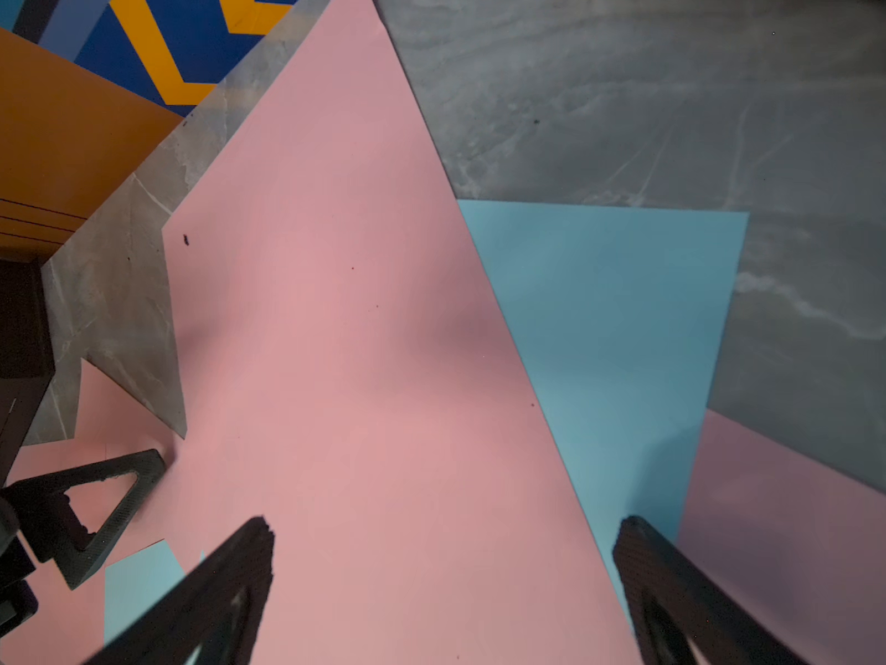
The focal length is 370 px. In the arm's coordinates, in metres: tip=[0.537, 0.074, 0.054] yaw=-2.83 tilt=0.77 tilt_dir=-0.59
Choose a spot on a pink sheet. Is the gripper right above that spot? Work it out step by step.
Pink sheet: at (864, 583)
Spot straight below the gripper: (502, 497)
Gap right in the image ≈ 0.084 m
Gap up in the image ≈ -0.004 m
Image right, in the arm's axes = (cos(yaw), sin(yaw)) = (cos(-2.83), sin(-2.83)) = (-0.952, -0.307)
Image up, in the arm's axes = (-sin(yaw), cos(yaw)) = (0.307, -0.952)
Move = gap right * image right + gap up * image up = 0.084 * (-0.952, -0.307) + (-0.004) * (0.307, -0.952) = (-0.081, -0.022) m
Target = tip + move = (0.537, 0.074) + (-0.081, -0.022) = (0.456, 0.052) m
Length of the move = sqrt((-0.081)^2 + (-0.022)^2) = 0.084 m
Lined up (within 0.02 m)? 0.084 >= 0.02, so no
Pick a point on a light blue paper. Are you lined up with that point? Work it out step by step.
Light blue paper: at (613, 282)
Spot straight below the gripper: (502, 497)
Gap right in the image ≈ 0.037 m
Gap up in the image ≈ 0.064 m
Image right, in the arm's axes = (cos(yaw), sin(yaw)) = (cos(-2.83), sin(-2.83)) = (-0.952, -0.307)
Image up, in the arm's axes = (-sin(yaw), cos(yaw)) = (0.307, -0.952)
Move = gap right * image right + gap up * image up = 0.037 * (-0.952, -0.307) + 0.064 * (0.307, -0.952) = (-0.016, -0.072) m
Target = tip + move = (0.537, 0.074) + (-0.016, -0.072) = (0.521, 0.002) m
Length of the move = sqrt((-0.016)^2 + (-0.072)^2) = 0.074 m
Lined up (within 0.02 m)? 0.074 >= 0.02, so no
